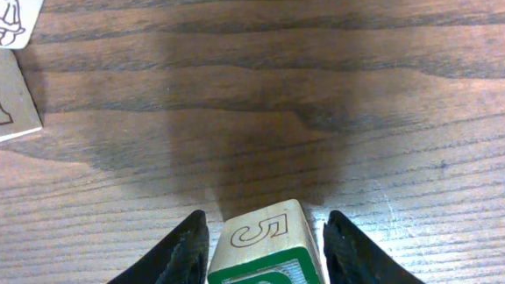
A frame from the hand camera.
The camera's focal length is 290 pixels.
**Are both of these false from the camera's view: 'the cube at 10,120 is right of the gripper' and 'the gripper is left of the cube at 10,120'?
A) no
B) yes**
B

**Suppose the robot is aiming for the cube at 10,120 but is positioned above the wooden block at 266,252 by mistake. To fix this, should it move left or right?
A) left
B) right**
A

